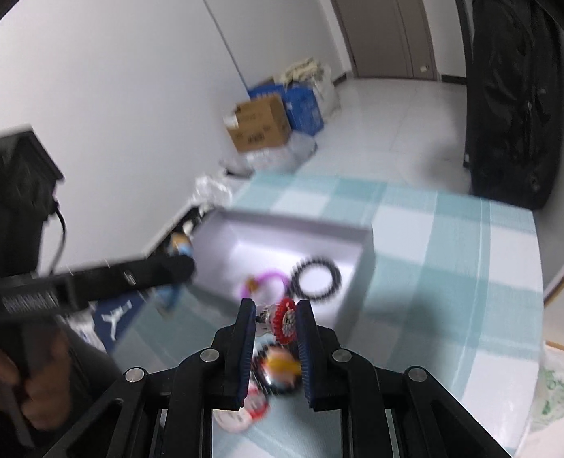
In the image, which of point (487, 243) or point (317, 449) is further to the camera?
point (487, 243)

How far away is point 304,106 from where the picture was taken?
125.4cm

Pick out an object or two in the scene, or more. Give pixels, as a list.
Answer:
- box (362,241)
- green-print bag (557,390)

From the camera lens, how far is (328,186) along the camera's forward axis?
1.150 feet

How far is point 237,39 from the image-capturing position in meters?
1.098

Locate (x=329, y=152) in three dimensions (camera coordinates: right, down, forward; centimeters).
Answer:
(24.5, -39.6, 123.2)

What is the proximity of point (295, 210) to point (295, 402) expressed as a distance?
0.236 meters

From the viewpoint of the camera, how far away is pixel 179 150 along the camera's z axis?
1046 millimetres

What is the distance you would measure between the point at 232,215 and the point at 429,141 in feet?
3.919

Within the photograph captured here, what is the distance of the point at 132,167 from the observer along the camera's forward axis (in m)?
0.891

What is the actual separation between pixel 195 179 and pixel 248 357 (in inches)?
46.45

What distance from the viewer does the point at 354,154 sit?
1.156 meters

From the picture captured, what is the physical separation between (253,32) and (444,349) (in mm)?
1665

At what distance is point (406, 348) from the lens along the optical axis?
0.169m

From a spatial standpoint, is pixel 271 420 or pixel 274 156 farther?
pixel 274 156

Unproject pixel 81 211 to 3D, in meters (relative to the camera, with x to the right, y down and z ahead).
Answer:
(-0.783, -0.079, 0.747)

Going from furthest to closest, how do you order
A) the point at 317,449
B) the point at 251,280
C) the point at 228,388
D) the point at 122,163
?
the point at 122,163
the point at 251,280
the point at 317,449
the point at 228,388

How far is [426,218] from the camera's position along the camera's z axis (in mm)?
254
